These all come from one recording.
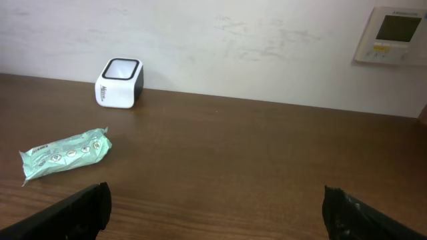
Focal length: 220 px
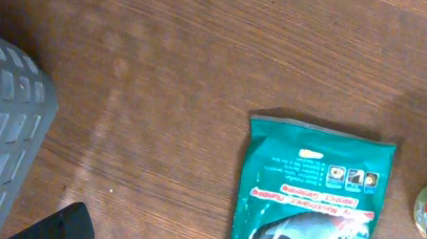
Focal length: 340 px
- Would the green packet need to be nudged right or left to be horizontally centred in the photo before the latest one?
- Right
